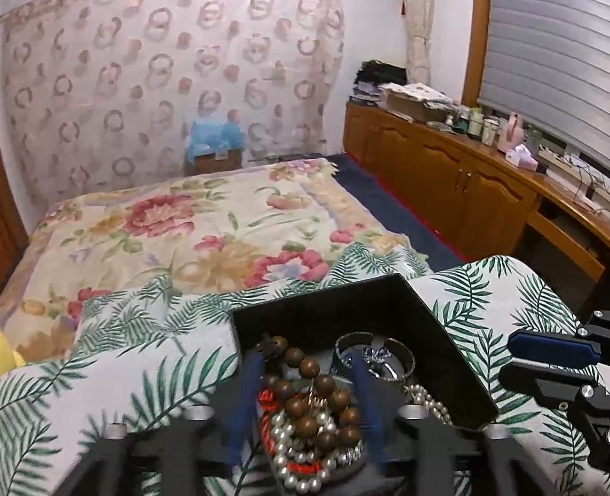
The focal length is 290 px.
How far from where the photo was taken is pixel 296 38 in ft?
5.11

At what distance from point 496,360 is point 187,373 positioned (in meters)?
0.26

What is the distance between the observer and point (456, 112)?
1448 millimetres

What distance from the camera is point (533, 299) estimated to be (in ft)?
0.90

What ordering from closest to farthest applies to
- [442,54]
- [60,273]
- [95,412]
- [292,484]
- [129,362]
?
[292,484], [95,412], [129,362], [60,273], [442,54]

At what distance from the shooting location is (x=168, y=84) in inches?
56.76

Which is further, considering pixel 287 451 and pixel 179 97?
pixel 179 97

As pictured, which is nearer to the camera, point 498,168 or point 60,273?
point 60,273

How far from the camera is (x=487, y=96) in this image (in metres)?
1.38

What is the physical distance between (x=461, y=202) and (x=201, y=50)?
173.5cm

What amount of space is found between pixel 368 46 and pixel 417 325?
2.25m

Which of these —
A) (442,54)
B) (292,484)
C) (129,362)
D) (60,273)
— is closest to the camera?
(292,484)

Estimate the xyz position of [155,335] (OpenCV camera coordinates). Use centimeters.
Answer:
(-28.6, 15.9, 48.0)

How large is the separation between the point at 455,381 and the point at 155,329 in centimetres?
51.8

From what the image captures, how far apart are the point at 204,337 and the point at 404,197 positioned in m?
1.66

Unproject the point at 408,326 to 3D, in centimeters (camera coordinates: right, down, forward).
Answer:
(7.6, 5.6, 19.6)

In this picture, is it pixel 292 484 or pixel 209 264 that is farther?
pixel 209 264

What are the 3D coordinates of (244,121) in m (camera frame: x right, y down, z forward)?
(-0.399, -0.863, 1.798)

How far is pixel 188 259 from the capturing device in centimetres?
72.2

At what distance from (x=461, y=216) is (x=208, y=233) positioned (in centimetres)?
118.2

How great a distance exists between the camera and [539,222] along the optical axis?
0.92 meters

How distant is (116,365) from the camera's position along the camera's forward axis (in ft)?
0.59

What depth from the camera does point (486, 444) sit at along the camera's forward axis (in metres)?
0.06
